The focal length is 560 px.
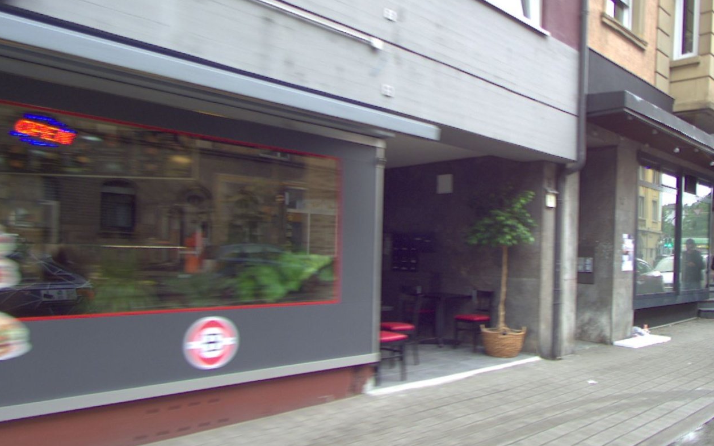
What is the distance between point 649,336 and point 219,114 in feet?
27.1

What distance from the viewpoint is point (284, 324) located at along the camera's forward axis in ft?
15.8

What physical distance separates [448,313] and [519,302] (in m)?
1.33

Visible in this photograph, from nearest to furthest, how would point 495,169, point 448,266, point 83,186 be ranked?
1. point 495,169
2. point 448,266
3. point 83,186

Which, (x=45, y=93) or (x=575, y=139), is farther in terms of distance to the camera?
(x=575, y=139)

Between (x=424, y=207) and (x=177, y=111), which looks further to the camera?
(x=424, y=207)

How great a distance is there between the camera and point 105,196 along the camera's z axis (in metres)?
10.2

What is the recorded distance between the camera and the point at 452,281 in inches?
351

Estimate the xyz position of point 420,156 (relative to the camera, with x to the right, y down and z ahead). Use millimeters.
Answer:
(1035, -1021, 9067)

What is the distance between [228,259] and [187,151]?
268cm

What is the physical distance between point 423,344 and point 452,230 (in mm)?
1845

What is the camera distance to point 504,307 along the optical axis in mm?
8067

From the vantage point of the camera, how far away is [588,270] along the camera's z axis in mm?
9318

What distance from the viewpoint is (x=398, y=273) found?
386 inches

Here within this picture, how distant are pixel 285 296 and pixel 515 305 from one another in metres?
4.04

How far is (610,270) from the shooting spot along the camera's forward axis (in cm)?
901

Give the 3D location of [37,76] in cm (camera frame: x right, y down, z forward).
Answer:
(-196, -86, 366)

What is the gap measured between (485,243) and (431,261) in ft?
4.21

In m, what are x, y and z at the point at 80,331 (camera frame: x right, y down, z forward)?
(-1.82, 0.70, 3.80)

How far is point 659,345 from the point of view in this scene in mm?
8565

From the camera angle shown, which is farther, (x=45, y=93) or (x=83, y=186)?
(x=83, y=186)

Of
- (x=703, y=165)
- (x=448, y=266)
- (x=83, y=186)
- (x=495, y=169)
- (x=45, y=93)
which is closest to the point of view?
(x=45, y=93)

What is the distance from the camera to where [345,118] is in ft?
14.0
